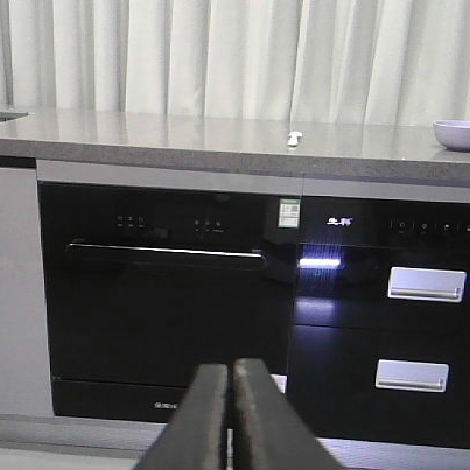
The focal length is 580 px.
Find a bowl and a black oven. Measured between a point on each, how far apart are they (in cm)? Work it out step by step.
Bowl: at (456, 134), depth ≈ 128.2 cm
Black oven: at (168, 280), depth ≈ 133.6 cm
Offset across the image ≈ 71.4 cm
Depth offset = 133.6 - 128.2 = 5.4 cm
Straight-line distance = √(offset across the image² + depth offset²) = √(71.4² + 5.4²) = 71.6 cm
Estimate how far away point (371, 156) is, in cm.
121.7
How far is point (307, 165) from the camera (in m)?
1.22
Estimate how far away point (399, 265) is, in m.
1.29
